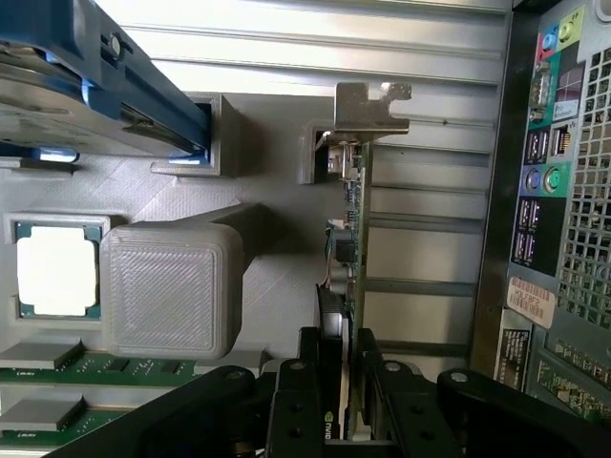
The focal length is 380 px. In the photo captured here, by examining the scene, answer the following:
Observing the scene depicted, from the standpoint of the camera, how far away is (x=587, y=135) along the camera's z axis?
15.9 cm

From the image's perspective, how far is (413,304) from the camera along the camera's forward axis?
0.756ft

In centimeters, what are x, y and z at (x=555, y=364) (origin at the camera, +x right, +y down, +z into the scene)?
(13.3, 6.9, 19.7)

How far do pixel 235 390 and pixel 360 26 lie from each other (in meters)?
0.203

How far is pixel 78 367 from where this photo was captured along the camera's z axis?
209 millimetres

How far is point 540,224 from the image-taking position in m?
0.185

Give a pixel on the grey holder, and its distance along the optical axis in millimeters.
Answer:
[173,190], 215 millimeters

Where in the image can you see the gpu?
[354,221]

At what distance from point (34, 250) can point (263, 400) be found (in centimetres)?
17.5

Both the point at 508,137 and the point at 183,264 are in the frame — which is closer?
the point at 183,264

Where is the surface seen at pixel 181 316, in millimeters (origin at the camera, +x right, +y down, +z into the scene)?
(-25, 17, 78)

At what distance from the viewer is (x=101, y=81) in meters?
0.082

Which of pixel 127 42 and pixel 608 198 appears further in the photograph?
pixel 608 198

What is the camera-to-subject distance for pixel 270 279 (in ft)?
0.725

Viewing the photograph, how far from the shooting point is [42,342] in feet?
0.723

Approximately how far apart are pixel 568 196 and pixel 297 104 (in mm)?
142

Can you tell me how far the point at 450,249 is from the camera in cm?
22.7

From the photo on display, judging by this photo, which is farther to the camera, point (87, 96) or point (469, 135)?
point (469, 135)

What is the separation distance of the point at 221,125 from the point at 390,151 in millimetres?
100
